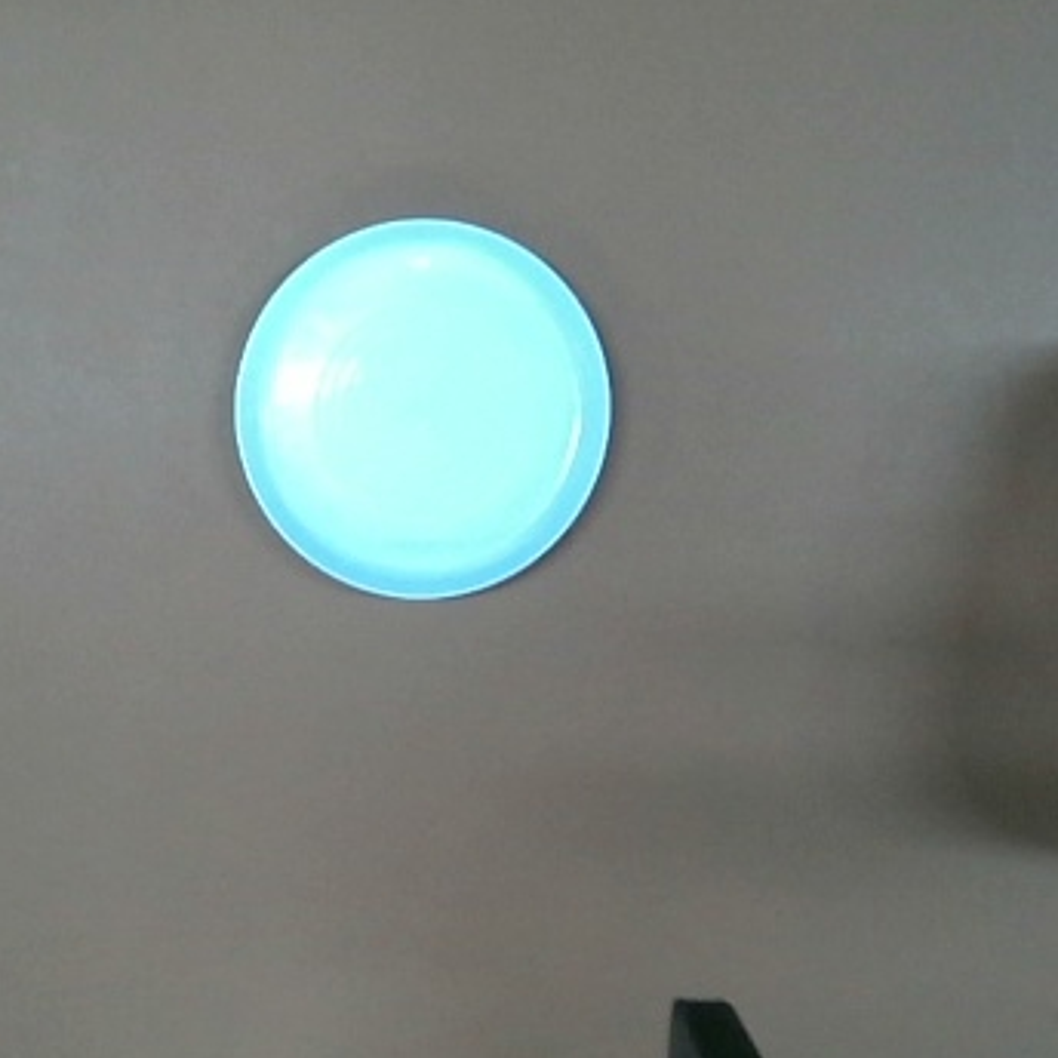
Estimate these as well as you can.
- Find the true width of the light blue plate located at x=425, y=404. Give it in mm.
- About 185 mm.
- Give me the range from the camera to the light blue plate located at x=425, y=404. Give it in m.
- Somewhere near 0.599 m.
